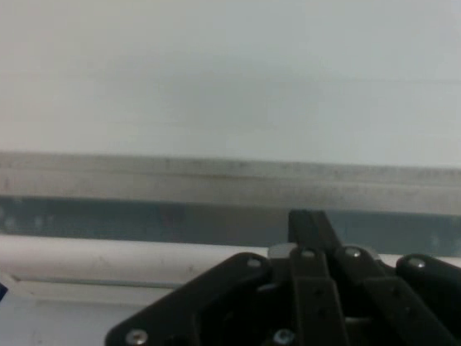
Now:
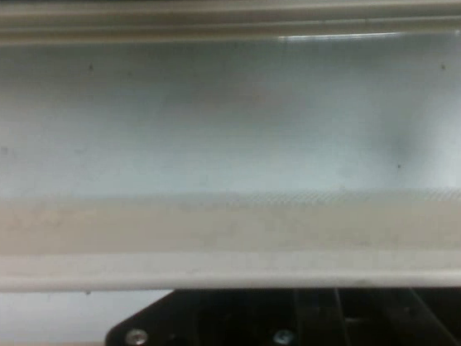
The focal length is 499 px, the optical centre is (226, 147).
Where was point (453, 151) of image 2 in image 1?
out of view
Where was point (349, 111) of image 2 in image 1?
out of view
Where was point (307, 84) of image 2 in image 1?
out of view
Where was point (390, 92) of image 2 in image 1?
out of view
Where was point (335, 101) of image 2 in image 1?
out of view
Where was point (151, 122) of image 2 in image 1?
out of view
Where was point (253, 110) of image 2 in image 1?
out of view
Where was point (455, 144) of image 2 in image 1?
out of view
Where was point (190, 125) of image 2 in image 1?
out of view
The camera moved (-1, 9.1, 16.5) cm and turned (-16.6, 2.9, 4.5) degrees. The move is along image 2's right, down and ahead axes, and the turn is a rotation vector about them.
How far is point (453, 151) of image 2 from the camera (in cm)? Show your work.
Match in image 1: out of view, so can't triangulate
Depth ≈ 34.9 cm
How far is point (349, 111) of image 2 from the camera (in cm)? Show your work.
Match in image 1: out of view, so can't triangulate
Depth ≈ 35.7 cm
